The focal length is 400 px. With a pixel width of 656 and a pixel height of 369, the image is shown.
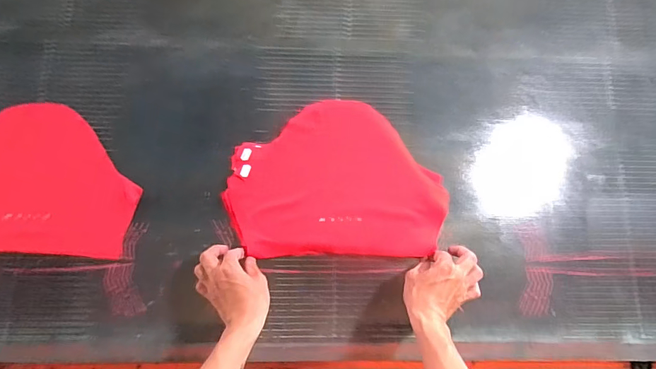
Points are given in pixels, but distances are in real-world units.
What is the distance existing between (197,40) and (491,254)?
0.62 m

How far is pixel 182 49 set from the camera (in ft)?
2.30

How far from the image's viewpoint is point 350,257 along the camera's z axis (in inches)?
25.85

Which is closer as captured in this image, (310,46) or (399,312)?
(399,312)

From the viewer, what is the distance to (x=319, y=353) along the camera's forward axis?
0.64 metres

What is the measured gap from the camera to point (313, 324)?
644 mm

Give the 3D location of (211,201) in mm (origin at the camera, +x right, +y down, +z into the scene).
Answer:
(-193, 29, 672)

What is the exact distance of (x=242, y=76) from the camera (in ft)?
2.30

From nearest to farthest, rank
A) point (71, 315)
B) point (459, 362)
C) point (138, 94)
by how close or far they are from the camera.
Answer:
1. point (459, 362)
2. point (71, 315)
3. point (138, 94)

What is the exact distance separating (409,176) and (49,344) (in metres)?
0.61

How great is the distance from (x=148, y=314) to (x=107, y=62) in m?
0.43

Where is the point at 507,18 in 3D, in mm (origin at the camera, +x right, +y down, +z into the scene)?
(324, -301, 730)

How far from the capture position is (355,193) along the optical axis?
658mm

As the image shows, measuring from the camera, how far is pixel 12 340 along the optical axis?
61.5cm

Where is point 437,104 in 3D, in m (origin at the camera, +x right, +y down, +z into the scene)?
(0.195, -0.142, 0.717)

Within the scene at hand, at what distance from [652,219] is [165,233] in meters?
0.81

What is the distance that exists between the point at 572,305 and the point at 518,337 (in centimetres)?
11.0

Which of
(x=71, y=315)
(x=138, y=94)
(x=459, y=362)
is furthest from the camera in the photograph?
(x=138, y=94)

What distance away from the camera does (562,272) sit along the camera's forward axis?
2.190 ft

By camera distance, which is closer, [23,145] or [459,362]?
[459,362]

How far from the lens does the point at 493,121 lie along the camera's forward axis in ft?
2.29

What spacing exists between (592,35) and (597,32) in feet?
0.04

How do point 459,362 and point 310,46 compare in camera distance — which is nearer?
point 459,362
